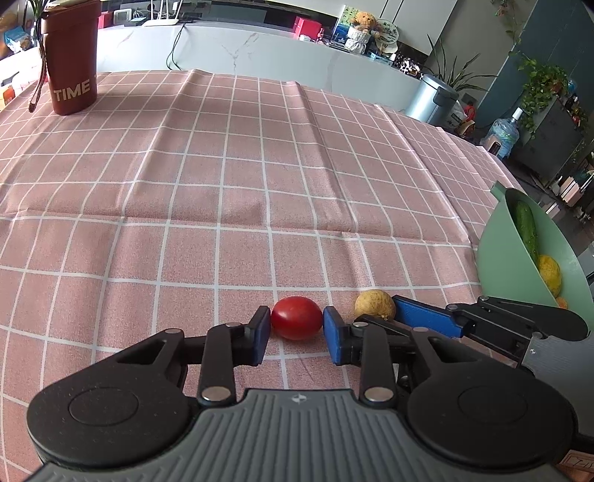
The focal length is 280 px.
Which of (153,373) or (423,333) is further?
(423,333)

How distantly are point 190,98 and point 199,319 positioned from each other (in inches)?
11.82

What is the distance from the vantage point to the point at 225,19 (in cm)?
121.2

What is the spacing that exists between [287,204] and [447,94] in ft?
5.070

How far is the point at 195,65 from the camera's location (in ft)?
4.004

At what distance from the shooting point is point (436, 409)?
4.9cm

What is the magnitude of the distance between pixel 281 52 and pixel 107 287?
157.9cm

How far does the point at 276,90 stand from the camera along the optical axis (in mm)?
390

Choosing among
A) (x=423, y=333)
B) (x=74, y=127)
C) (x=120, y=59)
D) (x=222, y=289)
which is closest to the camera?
(x=423, y=333)

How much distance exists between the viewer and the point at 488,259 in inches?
8.77

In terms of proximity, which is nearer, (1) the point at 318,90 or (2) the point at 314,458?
(2) the point at 314,458

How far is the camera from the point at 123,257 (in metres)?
0.162

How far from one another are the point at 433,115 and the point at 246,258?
5.335ft

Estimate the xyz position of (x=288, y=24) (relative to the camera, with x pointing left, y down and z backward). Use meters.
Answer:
(0.066, -1.430, -1.349)

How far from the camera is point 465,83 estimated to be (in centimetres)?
158.2

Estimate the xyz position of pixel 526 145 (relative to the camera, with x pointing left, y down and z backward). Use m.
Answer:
(-2.262, -1.012, -1.913)

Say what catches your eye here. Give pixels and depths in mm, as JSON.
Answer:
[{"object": "pink checked tablecloth", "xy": [223, 185], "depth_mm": 226}]

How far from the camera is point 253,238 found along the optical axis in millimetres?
203
